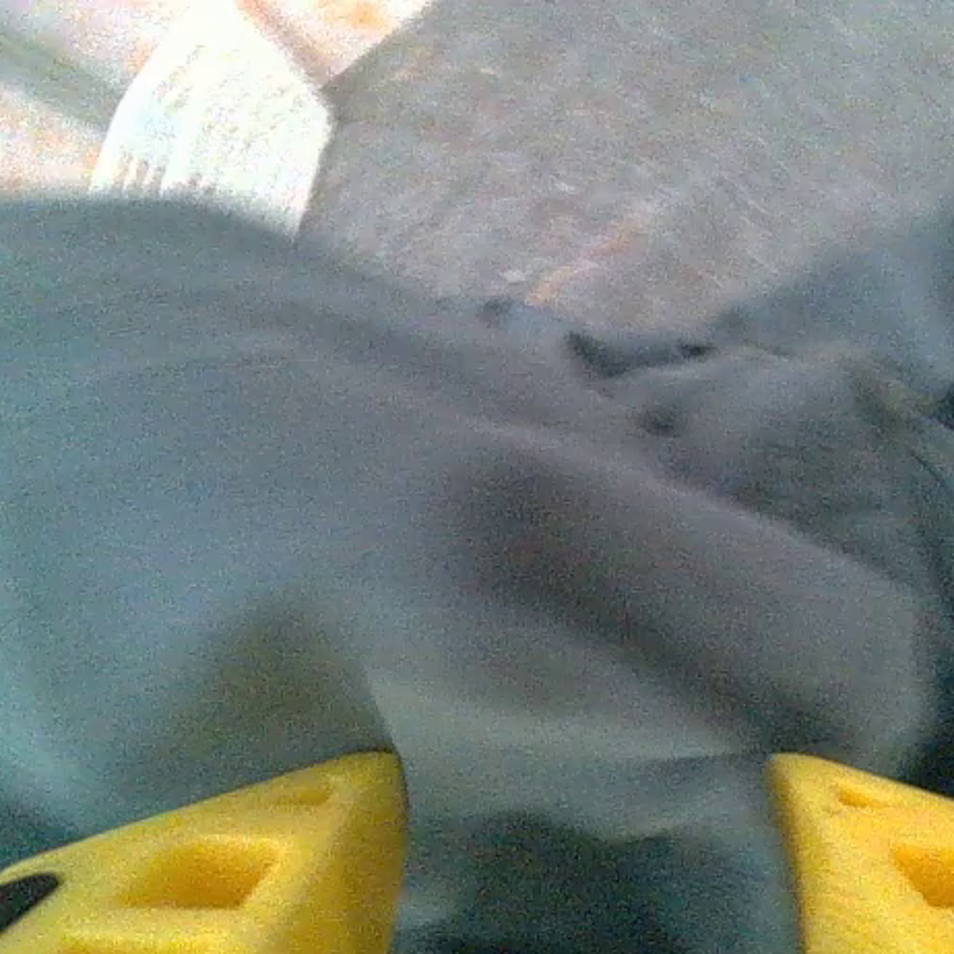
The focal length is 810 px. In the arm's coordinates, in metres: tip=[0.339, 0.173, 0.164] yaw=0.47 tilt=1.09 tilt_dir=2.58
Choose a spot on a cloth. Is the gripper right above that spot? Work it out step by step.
Cloth: at (269, 511)
Spot straight below the gripper: (585, 792)
Gap right in the picture ≈ -0.010 m
Gap up in the picture ≈ 0.027 m
Picture right, in the arm's axes = (cos(yaw), sin(yaw)) = (cos(0.47), sin(0.47)) = (0.892, 0.453)
Picture up, in the arm's axes = (-sin(yaw), cos(yaw)) = (-0.453, 0.892)
Move = gap right * picture right + gap up * picture up = -0.010 * (0.892, 0.453) + 0.027 * (-0.453, 0.892) = (-0.021, 0.020) m
New position = tip + move = (0.339, 0.173) + (-0.021, 0.020) = (0.318, 0.193) m
Distance to move = sqrt((-0.021)^2 + 0.020^2) = 0.029 m
Lined up (within 0.02 m)? 0.029 >= 0.02, so no
